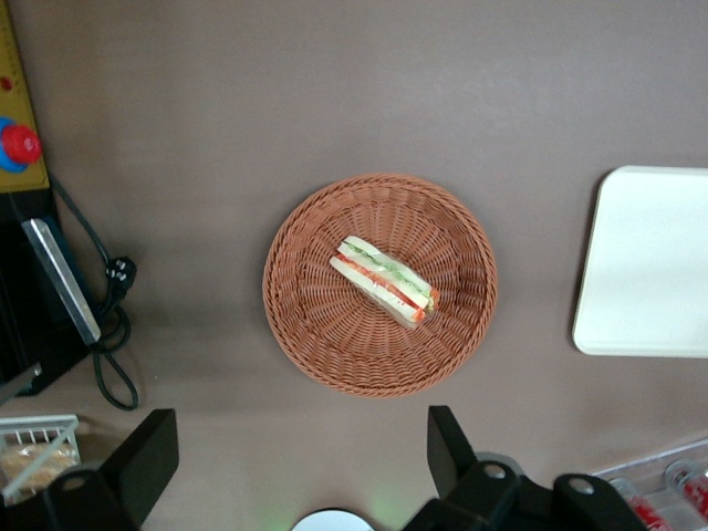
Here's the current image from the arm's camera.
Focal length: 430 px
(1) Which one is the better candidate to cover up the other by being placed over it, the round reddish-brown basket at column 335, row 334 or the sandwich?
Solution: the round reddish-brown basket
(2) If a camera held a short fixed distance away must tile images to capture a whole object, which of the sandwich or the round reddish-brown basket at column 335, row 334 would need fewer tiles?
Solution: the sandwich
